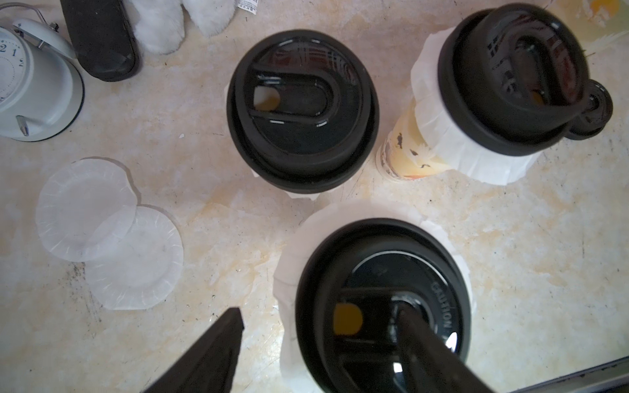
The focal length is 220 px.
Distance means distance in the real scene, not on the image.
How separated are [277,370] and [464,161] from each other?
0.29 m

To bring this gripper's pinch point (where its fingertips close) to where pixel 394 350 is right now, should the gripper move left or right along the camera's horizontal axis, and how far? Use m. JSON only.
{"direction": "right", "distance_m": 0.035}

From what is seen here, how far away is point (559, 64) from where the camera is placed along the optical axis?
4.91 inches

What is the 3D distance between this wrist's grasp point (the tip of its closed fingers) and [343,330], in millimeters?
15

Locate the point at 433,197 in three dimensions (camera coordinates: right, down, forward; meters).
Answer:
(0.160, 0.005, 0.306)

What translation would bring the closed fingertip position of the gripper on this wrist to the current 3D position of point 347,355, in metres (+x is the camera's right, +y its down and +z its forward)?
(0.013, 0.016, 0.002)

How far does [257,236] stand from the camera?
0.939 ft

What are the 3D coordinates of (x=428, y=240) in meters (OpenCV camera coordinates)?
(0.058, 0.023, 0.117)

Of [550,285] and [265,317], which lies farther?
[550,285]

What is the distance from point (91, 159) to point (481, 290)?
529 millimetres

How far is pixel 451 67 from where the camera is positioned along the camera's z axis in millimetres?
130

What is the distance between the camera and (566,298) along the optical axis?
0.979 feet

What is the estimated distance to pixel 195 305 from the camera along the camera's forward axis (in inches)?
10.71

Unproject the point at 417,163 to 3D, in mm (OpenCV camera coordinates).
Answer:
(93, -27, 207)

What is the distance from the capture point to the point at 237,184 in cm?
29.3

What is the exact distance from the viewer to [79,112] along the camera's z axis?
293 mm

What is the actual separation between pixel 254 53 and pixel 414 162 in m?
0.16

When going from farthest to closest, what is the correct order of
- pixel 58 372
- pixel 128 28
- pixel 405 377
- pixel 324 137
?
pixel 128 28
pixel 58 372
pixel 324 137
pixel 405 377

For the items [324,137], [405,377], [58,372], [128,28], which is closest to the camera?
[405,377]

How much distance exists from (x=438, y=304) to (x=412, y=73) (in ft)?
0.44

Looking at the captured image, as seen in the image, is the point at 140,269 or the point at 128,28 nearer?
the point at 140,269

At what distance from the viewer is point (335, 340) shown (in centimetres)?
9.8

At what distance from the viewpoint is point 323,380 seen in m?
0.10

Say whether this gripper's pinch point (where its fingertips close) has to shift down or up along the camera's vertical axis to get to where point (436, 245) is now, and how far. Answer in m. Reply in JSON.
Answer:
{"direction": "up", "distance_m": 0.025}

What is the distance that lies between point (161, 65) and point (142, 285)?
0.27m

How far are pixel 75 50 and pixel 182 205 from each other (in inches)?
8.43

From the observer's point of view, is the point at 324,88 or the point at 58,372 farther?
the point at 58,372
